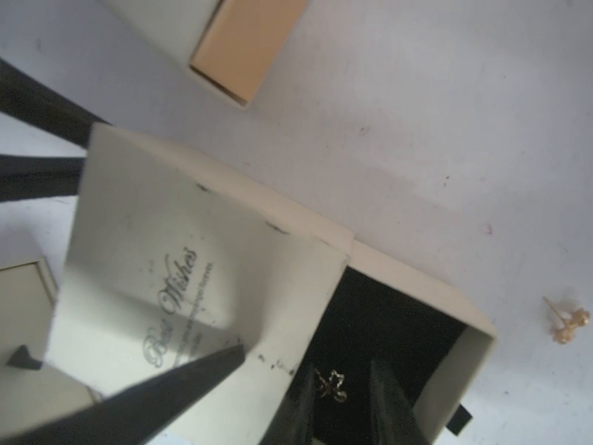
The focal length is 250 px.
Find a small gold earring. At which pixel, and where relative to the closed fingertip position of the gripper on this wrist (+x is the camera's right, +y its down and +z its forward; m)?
(331, 386), offset (0.003, 0.014, 0.015)

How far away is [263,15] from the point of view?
3.21 inches

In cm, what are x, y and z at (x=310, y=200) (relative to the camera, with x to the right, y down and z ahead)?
(0.6, -0.8, 10.2)

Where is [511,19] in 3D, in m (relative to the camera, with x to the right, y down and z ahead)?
(0.073, -0.065, 0.080)

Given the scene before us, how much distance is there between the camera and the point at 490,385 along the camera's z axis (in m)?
0.098

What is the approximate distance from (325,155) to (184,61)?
0.173ft

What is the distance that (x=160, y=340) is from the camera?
8.5 cm

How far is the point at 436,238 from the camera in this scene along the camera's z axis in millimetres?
94

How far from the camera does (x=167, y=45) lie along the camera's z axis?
0.074 m

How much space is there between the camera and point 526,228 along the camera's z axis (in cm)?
8.7

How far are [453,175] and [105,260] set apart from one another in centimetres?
12.4

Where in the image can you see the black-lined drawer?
(395, 316)

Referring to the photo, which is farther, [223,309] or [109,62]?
[109,62]

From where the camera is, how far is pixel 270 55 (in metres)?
0.093

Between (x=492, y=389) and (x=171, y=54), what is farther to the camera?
(x=492, y=389)

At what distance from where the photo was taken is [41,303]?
133 millimetres

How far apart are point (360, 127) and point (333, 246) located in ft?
0.161

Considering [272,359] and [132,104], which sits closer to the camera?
[272,359]

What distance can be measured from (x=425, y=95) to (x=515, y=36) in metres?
0.033
